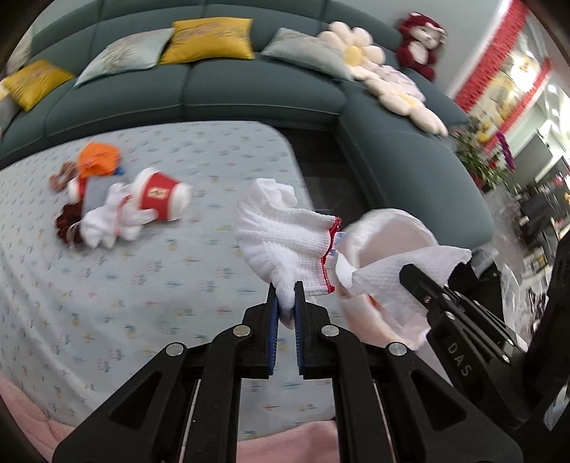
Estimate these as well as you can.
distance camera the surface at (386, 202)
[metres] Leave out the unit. 0.672
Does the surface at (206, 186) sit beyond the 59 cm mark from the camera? no
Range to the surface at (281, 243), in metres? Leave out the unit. 0.128
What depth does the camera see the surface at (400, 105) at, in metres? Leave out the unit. 0.784
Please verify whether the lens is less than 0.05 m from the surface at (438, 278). no
